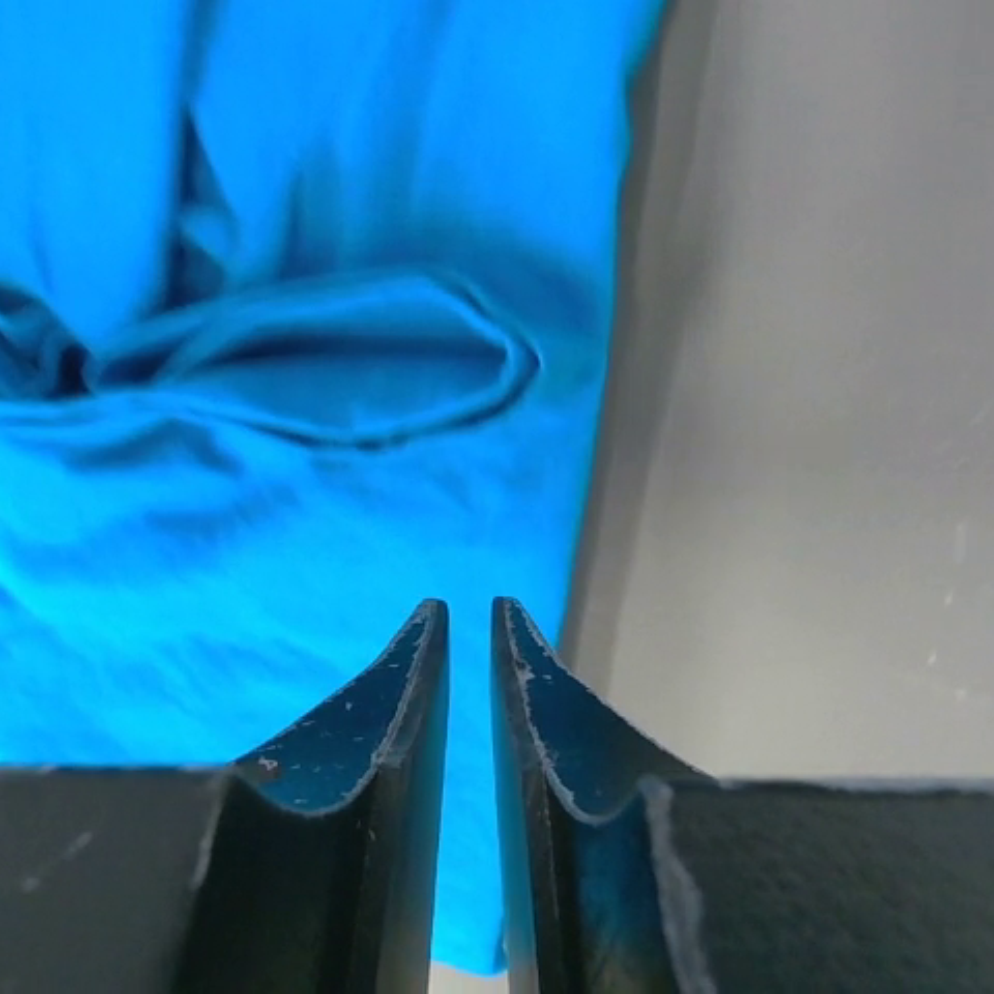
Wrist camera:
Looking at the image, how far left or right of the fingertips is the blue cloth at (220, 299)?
Left by 0.056 meters.
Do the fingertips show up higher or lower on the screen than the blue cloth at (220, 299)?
Lower.
